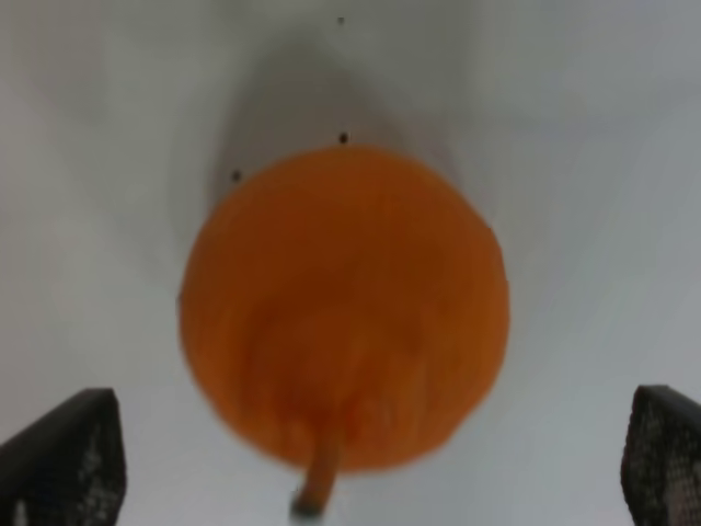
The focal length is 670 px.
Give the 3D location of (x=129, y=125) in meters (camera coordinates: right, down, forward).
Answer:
(-0.064, -0.040, 0.192)

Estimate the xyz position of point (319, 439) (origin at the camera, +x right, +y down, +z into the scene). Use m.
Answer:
(-0.007, 0.035, 0.133)

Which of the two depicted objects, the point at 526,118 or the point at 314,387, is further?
the point at 526,118

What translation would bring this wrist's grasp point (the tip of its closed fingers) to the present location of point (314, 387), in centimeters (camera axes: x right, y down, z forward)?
(-1.0, -0.5, 1.5)

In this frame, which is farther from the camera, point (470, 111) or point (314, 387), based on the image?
point (470, 111)

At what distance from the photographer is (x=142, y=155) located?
0.637ft

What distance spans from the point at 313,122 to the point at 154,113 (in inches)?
1.78

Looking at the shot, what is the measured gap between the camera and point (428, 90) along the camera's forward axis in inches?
7.47

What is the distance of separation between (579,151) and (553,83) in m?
0.021

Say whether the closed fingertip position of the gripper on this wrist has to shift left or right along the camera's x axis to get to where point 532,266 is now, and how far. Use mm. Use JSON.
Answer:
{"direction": "right", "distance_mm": 52}

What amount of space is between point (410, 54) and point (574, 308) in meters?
0.091

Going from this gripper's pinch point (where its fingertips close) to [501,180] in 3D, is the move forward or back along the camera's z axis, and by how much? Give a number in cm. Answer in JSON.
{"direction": "forward", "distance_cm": 7.5}

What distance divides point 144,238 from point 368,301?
0.090 meters

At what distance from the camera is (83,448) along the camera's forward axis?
0.363 feet

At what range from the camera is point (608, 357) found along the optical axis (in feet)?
0.689

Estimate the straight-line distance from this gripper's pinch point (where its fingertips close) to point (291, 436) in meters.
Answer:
0.024

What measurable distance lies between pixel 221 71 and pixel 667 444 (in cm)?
14.4

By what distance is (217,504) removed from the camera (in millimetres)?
225

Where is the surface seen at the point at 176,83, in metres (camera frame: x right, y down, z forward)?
(-0.050, -0.051, 0.189)

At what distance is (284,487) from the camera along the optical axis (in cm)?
22.3

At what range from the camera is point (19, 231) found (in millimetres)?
200

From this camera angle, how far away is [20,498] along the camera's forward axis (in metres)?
0.092

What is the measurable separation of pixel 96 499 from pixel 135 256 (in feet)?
0.317

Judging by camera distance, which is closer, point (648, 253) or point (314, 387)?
point (314, 387)

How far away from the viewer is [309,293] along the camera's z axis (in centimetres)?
14.1
